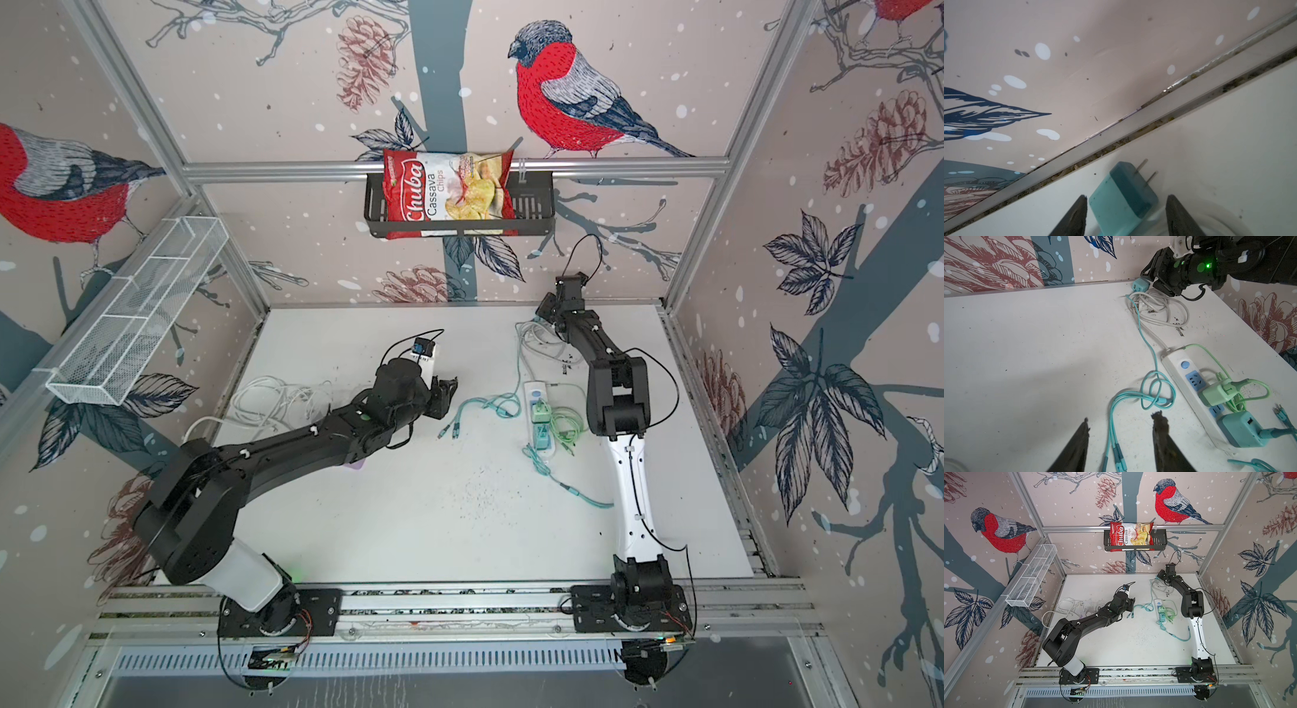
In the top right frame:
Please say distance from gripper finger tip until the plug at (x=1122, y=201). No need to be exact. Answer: It's 0.01m.
